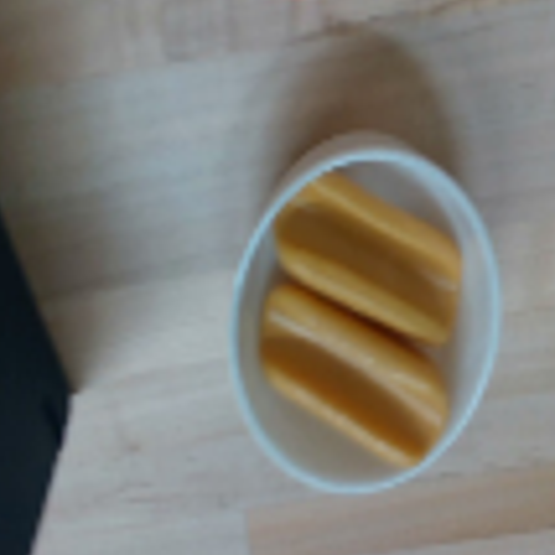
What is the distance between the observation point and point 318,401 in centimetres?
26.3

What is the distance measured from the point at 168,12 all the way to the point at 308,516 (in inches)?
7.71

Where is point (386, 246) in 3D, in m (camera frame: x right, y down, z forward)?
(0.044, -0.009, 0.257)

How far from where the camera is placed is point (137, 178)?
0.269 meters

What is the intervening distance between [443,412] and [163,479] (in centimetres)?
14.4

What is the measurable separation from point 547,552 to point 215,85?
249 mm

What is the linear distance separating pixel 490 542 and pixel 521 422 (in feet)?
0.187

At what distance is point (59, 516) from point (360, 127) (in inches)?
8.34

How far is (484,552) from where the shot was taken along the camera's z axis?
0.339m

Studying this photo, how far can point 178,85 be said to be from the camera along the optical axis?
0.256 meters

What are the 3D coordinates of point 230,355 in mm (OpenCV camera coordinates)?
(-18, 23, 251)

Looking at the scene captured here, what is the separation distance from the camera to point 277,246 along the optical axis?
0.255 meters

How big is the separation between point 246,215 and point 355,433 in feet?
0.271

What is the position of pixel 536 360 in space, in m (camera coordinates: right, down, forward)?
(0.121, 0.029, 0.300)

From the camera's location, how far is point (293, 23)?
0.249m

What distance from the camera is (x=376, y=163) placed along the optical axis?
10.21 inches

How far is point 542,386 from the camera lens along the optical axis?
0.305 meters

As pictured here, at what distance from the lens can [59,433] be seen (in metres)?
0.294
